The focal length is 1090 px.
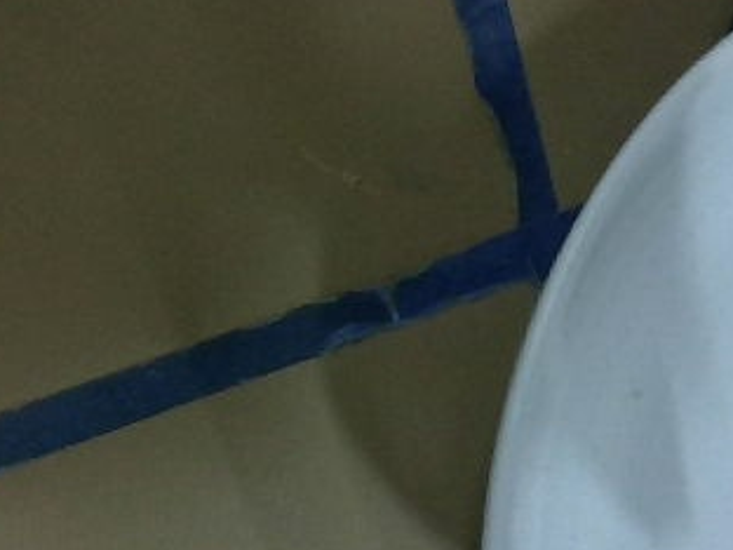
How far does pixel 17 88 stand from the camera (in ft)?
0.582

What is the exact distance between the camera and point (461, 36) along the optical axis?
0.191 meters

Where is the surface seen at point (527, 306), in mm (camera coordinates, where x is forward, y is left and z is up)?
(205, -31, -6)

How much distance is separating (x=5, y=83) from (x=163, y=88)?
2.4cm

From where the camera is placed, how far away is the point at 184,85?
183 millimetres

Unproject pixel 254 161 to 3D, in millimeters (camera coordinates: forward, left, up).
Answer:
(188, 19, 20)

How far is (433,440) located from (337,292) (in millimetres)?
35

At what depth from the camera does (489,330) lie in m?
0.205

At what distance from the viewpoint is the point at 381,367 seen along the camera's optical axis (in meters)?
0.202

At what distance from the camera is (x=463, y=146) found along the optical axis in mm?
195

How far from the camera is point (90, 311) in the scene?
0.188m

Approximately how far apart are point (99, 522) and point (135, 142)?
0.220 feet

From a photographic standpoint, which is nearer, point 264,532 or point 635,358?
point 635,358

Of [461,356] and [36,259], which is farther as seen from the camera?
[461,356]

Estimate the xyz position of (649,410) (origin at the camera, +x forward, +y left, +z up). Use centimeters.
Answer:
(18.6, -4.9, -2.3)

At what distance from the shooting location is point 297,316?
196 millimetres

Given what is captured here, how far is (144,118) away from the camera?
0.183 meters

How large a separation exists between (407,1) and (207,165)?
0.146 ft

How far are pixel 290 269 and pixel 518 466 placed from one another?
56 millimetres

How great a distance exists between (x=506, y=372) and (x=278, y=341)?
44 mm
